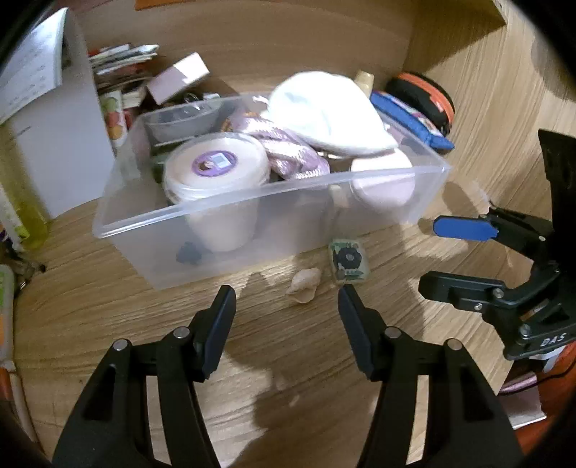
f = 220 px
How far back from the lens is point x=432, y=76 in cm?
30.0
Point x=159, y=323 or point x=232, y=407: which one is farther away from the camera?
point x=159, y=323
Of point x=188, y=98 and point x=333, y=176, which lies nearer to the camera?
point x=333, y=176
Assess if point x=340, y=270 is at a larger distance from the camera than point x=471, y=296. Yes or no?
Yes.
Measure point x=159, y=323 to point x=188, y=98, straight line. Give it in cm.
23.8
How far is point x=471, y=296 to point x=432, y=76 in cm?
46.9
